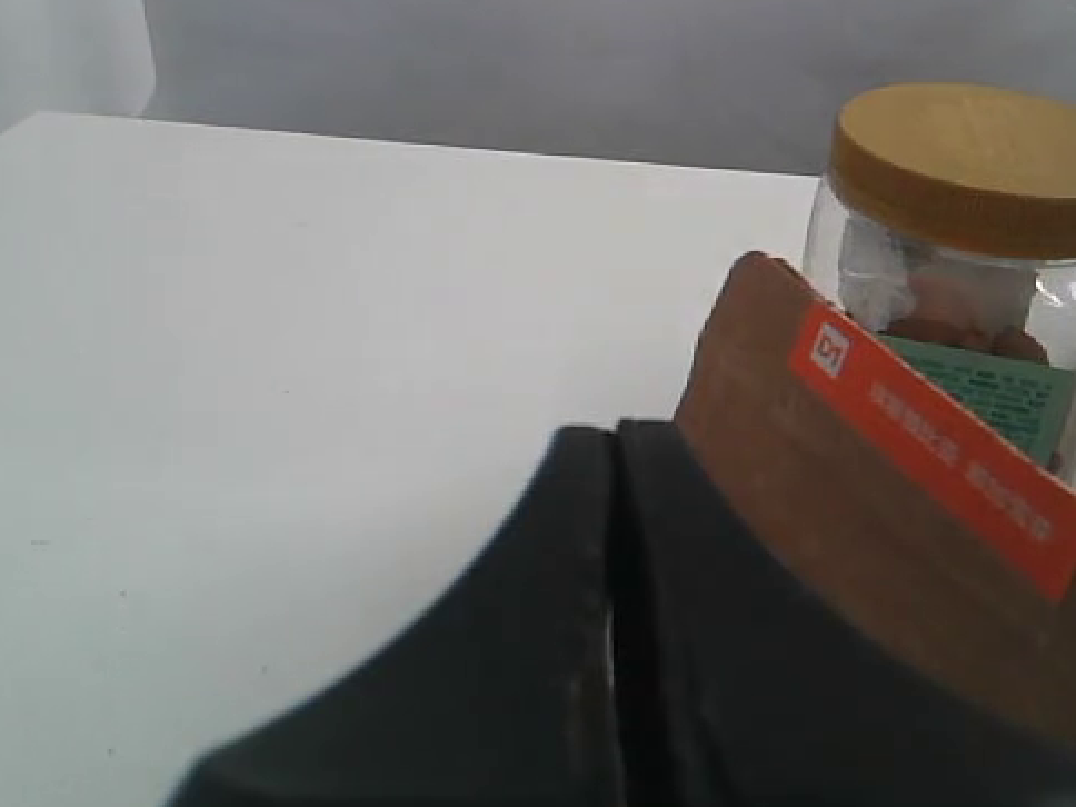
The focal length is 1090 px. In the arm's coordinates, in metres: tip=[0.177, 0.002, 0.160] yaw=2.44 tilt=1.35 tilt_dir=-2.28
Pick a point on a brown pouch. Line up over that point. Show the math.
Brown pouch: pixel (965, 539)
Where the gripper would land: below the image
Offset right in the image: about 0.082 m
Offset up in the image: about 0.085 m
Image right, in the arm's axes = (cos(yaw), sin(yaw)) = (cos(2.44), sin(2.44)) = (-0.764, 0.645)
Image up, in the arm's axes = (-sin(yaw), cos(yaw)) = (-0.645, -0.764)
Move = offset right * image right + offset up * image up = 0.082 * (-0.764, 0.645) + 0.085 * (-0.645, -0.764) = (-0.117, -0.012) m
Target = tip + move = (0.177, 0.002) + (-0.117, -0.012) = (0.060, -0.010) m
Length of the move = sqrt((-0.117)^2 + (-0.012)^2) = 0.118 m
Lined up to begin with (within 0.02 m)? 0.118 >= 0.02, so no
